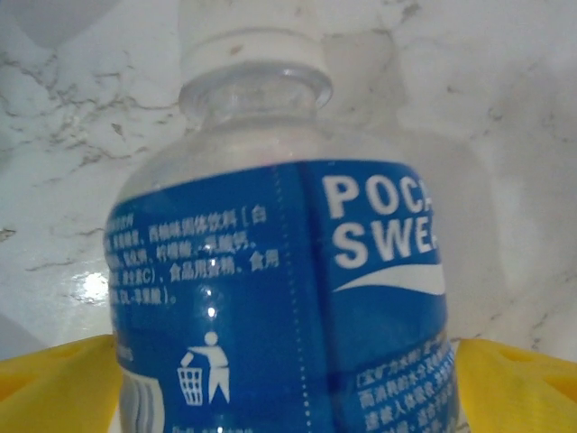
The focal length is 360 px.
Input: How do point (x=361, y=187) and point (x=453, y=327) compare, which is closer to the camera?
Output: Point (x=361, y=187).
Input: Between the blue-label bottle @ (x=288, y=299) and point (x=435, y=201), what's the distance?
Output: 2.6 inches.
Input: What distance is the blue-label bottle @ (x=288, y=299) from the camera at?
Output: 2.4 inches.
